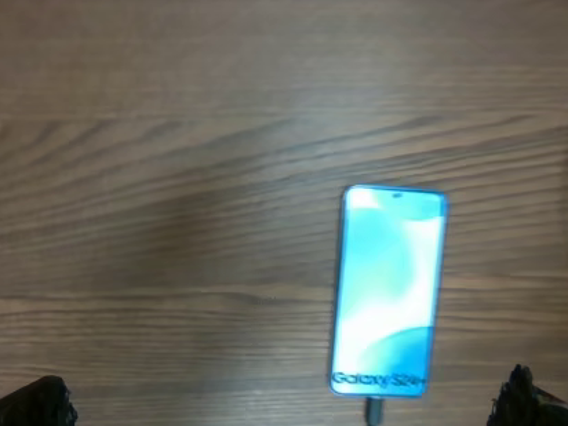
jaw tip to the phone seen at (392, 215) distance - 24.8 cm
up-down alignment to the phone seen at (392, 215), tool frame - down 5.2 cm
